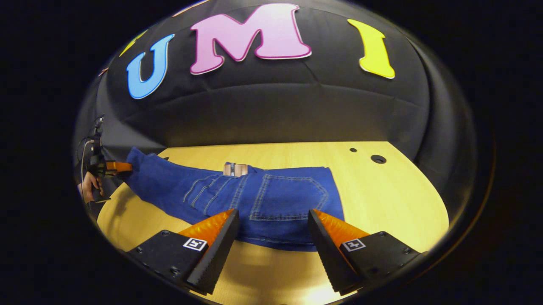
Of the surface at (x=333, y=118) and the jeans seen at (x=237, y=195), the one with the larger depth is the surface at (x=333, y=118).
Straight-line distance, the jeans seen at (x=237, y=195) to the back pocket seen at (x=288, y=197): 0.097 m.
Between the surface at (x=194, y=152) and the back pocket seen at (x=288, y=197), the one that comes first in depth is the back pocket seen at (x=288, y=197).
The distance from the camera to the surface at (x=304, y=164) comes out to 0.365 m.
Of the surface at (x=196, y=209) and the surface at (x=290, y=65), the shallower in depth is the surface at (x=196, y=209).
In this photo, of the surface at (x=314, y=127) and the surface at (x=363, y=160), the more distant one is the surface at (x=314, y=127).
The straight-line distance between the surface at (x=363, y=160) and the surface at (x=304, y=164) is 0.190 m.
